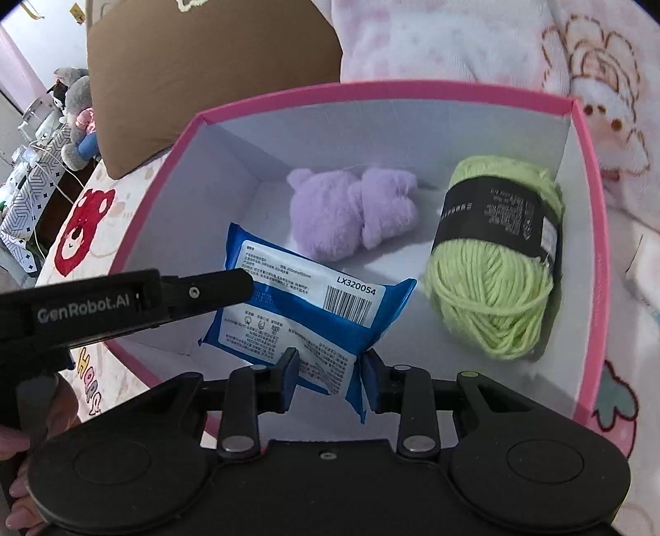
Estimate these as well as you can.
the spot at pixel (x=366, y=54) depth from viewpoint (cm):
18.1
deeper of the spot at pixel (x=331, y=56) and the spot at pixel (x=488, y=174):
spot at pixel (x=331, y=56)
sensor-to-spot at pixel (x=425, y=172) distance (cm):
20.5
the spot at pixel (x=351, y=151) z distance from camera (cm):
21.4
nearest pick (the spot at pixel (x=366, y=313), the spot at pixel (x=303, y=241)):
spot at pixel (x=366, y=313)
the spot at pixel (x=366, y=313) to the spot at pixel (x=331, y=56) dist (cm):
26.9
